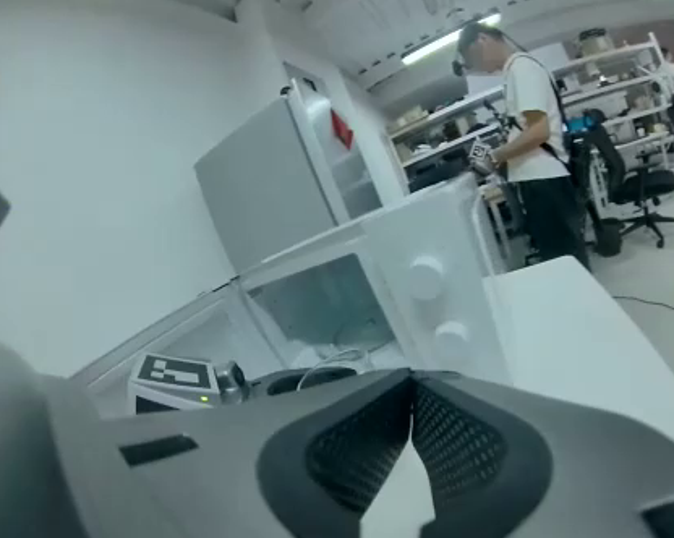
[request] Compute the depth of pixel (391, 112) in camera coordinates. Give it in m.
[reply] 3.466 m or so.
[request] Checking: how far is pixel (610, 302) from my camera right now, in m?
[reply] The depth is 0.218 m.
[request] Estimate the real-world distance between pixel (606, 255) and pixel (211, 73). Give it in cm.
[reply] I'd say 300.7 cm.
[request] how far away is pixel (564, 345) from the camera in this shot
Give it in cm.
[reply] 22.8 cm, roughly.
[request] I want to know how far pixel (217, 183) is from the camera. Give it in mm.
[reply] About 911 mm.
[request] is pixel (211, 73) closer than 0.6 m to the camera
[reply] No.
